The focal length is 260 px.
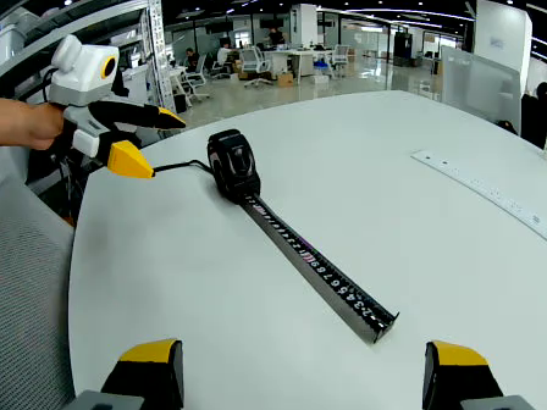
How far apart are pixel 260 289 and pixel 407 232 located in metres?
0.16

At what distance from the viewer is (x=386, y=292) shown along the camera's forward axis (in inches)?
7.64

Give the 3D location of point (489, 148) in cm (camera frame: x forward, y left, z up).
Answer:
(38.6, -43.7, 12.6)

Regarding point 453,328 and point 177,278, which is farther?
point 177,278

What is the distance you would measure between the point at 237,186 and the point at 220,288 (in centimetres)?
14.5

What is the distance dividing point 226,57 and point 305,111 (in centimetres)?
542.8

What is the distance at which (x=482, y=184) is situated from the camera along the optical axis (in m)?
0.29

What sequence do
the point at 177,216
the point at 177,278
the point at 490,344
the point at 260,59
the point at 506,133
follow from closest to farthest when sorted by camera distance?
the point at 490,344 → the point at 177,278 → the point at 177,216 → the point at 506,133 → the point at 260,59

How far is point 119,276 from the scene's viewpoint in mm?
241

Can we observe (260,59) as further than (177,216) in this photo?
Yes

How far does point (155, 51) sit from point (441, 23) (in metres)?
5.72

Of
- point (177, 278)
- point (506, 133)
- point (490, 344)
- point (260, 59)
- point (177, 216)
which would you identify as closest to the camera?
point (490, 344)

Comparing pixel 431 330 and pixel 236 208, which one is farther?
pixel 236 208

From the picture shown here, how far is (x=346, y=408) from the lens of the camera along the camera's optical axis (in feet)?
0.41

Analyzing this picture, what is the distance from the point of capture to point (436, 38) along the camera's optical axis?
371.6cm

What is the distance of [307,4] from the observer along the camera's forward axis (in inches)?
174.40

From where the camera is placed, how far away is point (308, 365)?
0.512 ft

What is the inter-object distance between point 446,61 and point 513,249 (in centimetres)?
94.7

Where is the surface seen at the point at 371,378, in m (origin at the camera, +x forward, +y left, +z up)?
(0.139, -0.065, -0.121)

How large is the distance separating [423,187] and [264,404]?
0.31m

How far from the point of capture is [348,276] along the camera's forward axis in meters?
0.21

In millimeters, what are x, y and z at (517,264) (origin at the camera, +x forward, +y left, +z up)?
(179, -260, -62)

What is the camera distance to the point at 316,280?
20.9 centimetres
